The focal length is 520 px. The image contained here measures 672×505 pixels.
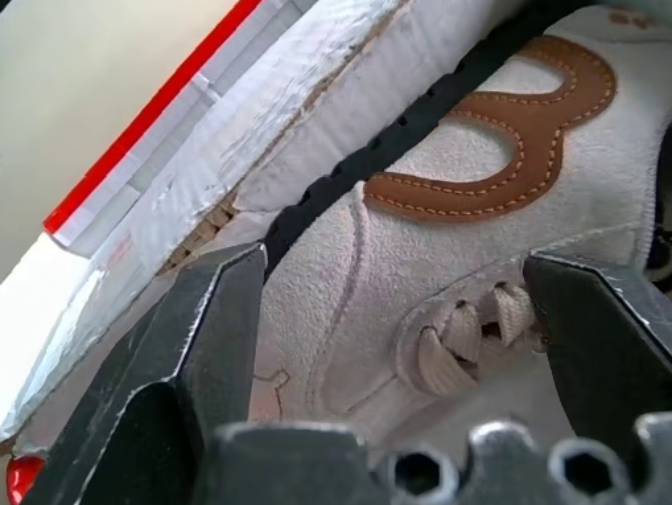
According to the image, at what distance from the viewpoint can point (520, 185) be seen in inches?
4.21

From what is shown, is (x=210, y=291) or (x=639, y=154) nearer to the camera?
(x=210, y=291)

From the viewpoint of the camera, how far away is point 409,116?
0.123 m

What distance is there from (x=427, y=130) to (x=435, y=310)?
0.138 ft

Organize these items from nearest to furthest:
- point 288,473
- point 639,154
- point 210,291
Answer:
point 288,473
point 210,291
point 639,154

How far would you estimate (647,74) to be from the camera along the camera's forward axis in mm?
109

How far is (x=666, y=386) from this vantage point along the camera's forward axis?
2.39 inches

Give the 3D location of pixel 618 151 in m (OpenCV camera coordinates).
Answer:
(0.058, -0.021, 0.103)

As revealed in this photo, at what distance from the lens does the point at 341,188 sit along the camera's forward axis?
0.119 metres

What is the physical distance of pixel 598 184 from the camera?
10.3 cm

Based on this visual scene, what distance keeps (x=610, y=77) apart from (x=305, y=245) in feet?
0.252

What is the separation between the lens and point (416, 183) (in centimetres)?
11.5

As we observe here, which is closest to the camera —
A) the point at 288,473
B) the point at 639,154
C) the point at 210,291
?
the point at 288,473

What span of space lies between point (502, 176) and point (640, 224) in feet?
0.095

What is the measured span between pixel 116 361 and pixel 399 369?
0.070 metres

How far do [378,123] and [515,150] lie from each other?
3.2cm

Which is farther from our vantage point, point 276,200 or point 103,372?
point 276,200

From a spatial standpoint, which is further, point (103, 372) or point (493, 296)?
point (493, 296)

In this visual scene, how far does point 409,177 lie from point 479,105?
24 millimetres

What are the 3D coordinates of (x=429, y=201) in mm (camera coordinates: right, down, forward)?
(20, -11, 112)

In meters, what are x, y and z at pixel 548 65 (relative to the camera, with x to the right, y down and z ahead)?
(0.049, -0.043, 0.116)

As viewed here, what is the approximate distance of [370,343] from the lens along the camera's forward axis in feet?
0.383

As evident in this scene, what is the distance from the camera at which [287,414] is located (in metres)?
0.121
